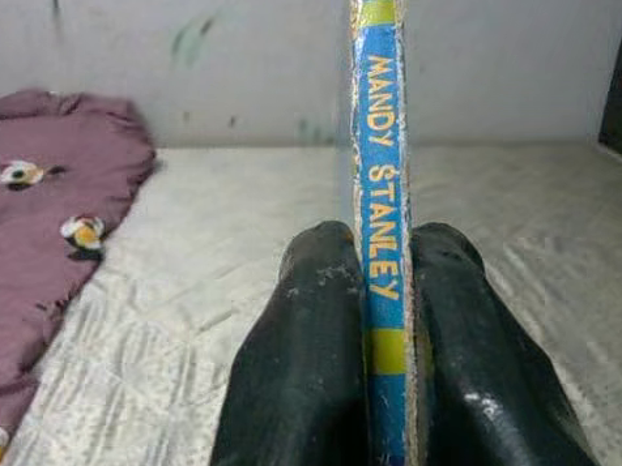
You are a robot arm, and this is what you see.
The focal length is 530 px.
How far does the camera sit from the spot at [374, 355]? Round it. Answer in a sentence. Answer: The spot at [374, 355] is at a depth of 7 cm.
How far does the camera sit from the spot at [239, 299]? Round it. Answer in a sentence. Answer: The spot at [239, 299] is at a depth of 79 cm.
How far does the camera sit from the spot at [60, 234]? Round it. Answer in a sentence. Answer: The spot at [60, 234] is at a depth of 90 cm.
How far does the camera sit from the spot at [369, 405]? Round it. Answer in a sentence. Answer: The spot at [369, 405] is at a depth of 7 cm.
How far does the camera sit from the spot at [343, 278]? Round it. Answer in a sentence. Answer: The spot at [343, 278] is at a depth of 7 cm.
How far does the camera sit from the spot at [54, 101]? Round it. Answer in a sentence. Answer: The spot at [54, 101] is at a depth of 127 cm.
